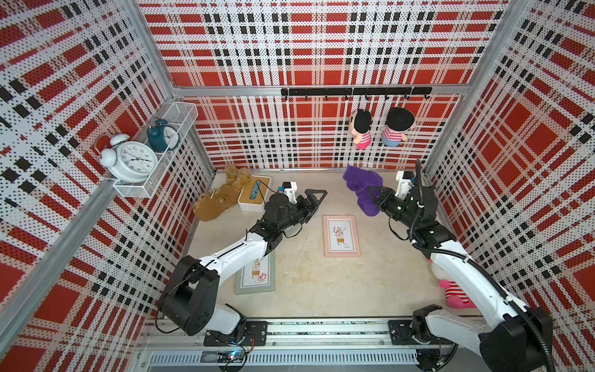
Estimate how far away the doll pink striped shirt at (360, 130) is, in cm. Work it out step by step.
True size ≈ 17.5 cm
Edge pixels: (359, 109), (361, 150)
Size in pixels = √((361 − 359)² + (150 − 109)²) = 41 px
Focal length ≈ 230 px
Distance from the camera = focal length × true size / size in pixels = 230 × 17.5 / 41 = 98.2 cm
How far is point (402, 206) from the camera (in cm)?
64.7
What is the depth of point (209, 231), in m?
1.022
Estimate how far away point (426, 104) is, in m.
0.984
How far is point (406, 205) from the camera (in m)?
0.617
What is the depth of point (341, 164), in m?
1.283
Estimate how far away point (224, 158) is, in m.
1.223
